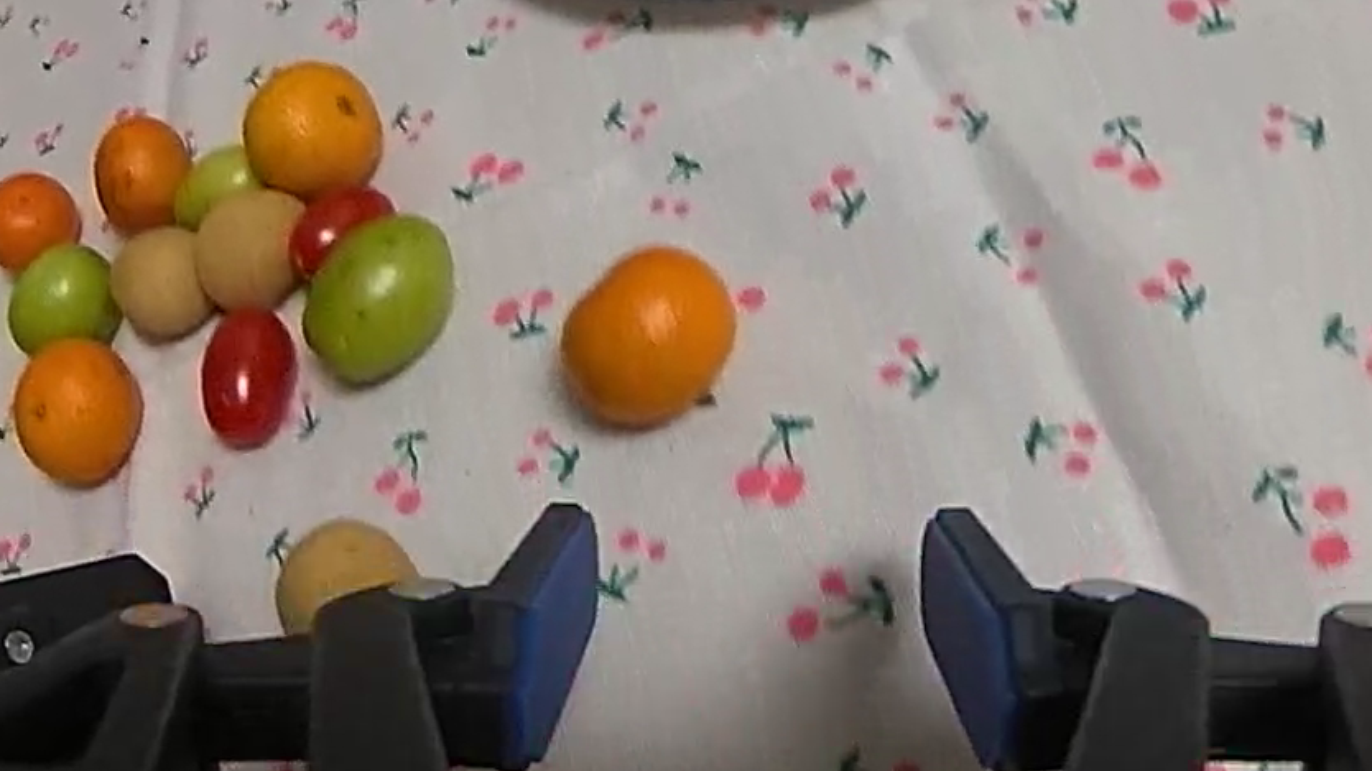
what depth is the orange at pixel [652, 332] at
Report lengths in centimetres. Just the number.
20.6

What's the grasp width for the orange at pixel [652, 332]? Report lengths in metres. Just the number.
0.033

